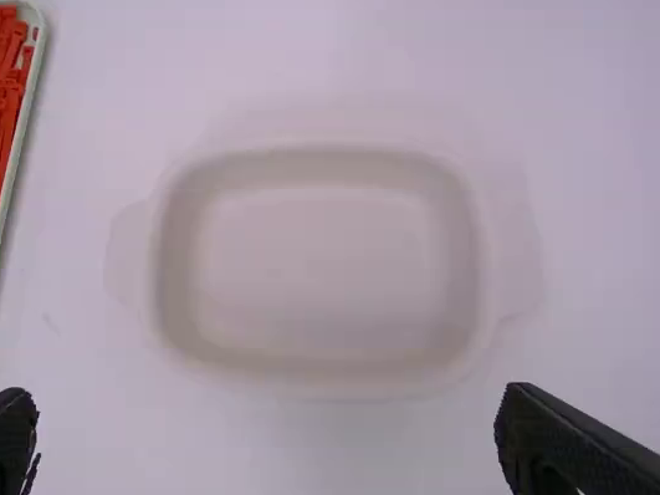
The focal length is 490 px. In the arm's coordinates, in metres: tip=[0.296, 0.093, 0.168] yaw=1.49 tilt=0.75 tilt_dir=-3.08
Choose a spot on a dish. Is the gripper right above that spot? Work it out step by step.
Dish: at (321, 268)
Where the gripper would land: (315, 392)
Error right in the picture ≈ 0.005 m
Error up in the picture ≈ 0.074 m
Picture right, in the arm's axes = (cos(yaw), sin(yaw)) = (cos(1.49), sin(1.49)) = (0.081, 0.997)
Picture up, in the arm's axes = (-sin(yaw), cos(yaw)) = (-0.997, 0.081)
Move = error right * picture right + error up * picture up = 0.005 * (0.081, 0.997) + 0.074 * (-0.997, 0.081) = (-0.073, 0.011) m
Goal = tip + move = (0.296, 0.093) + (-0.073, 0.011) = (0.223, 0.104) m
Distance to move = sqrt((-0.073)^2 + 0.011^2) = 0.074 m
Lined up (within 0.02 m)? 0.074 >= 0.02, so no
